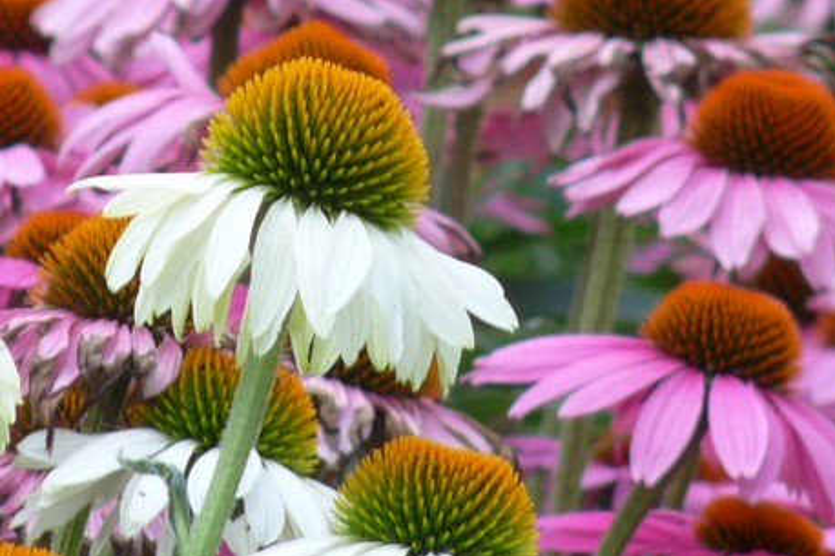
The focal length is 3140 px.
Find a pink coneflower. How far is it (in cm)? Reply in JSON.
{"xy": [708, 383], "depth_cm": 64.7}
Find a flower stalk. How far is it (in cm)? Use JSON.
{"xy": [210, 514], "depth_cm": 47.1}
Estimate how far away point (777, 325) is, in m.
0.65
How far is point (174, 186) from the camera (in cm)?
48.3
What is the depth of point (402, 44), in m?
0.81
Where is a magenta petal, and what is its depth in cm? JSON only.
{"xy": [666, 425], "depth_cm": 62.3}
